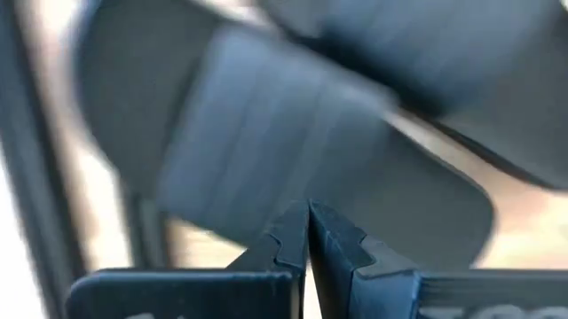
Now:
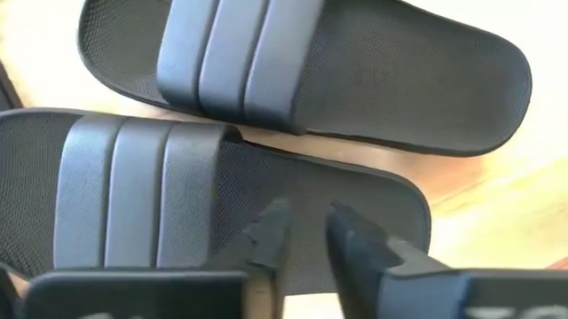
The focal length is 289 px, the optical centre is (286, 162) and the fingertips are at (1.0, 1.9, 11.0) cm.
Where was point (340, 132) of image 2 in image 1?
[461, 132]
